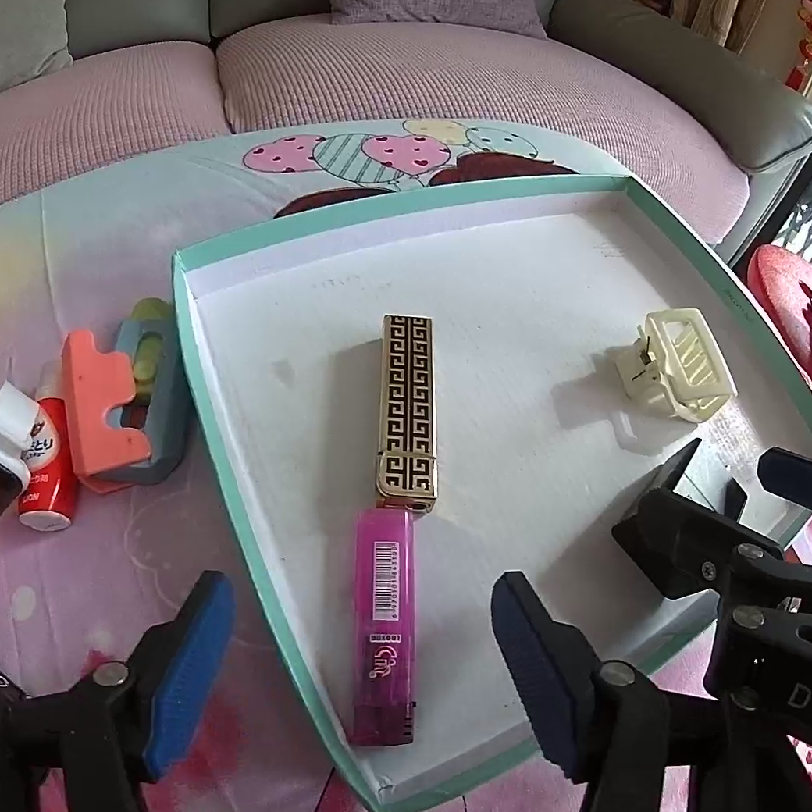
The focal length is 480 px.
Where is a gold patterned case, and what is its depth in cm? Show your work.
Pixel: (407, 408)
Edge pixels: (379, 412), (434, 412)
Apparent size = 434 - 379 = 55 px
True size ≈ 2.0 cm
Distance = focal length * true size / apparent size = 480 * 2.0 / 55 = 17.5 cm
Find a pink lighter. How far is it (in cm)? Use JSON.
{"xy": [383, 623], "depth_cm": 14.6}
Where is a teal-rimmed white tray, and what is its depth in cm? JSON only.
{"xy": [206, 420], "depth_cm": 15.5}
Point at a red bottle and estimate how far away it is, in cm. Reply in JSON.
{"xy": [50, 459], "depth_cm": 15.9}
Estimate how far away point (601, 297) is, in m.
0.23
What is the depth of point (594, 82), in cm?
45.6
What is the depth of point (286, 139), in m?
0.29
